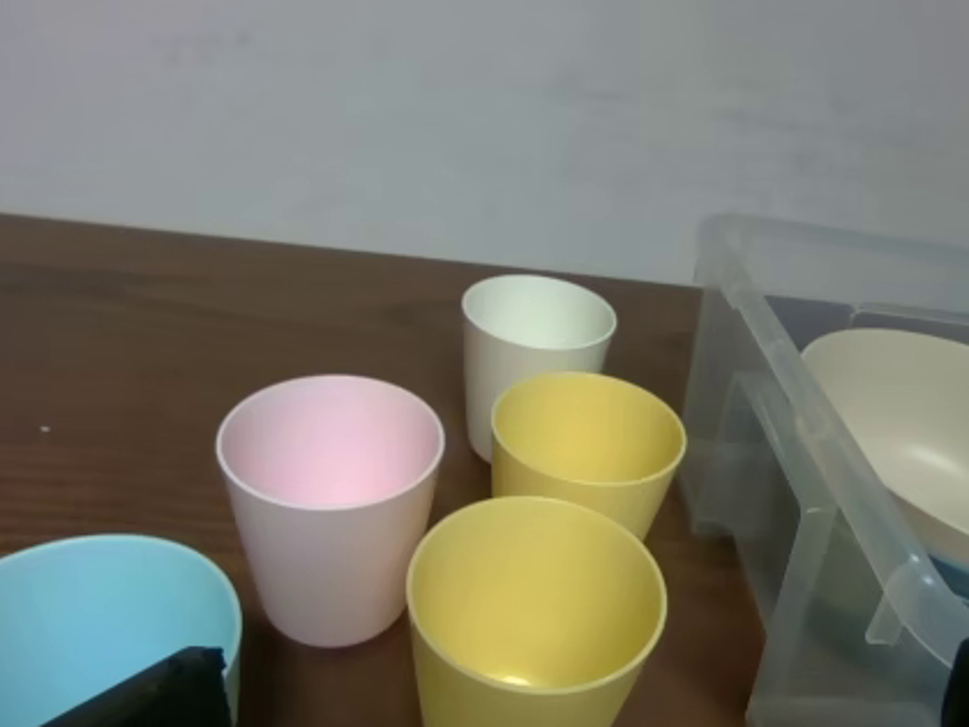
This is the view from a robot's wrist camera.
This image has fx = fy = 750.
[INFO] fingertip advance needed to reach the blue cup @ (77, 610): 9 cm
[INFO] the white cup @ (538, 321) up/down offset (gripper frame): Down 5 cm
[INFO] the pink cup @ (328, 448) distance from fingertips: 22 cm
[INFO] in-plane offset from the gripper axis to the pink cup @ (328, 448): Left 10 cm; down 7 cm
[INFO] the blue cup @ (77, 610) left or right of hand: Left
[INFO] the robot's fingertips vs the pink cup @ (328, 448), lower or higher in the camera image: Lower
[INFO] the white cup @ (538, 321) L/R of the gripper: Left
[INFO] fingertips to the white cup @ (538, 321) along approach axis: 30 cm
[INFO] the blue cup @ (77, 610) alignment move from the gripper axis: Left 14 cm; down 7 cm
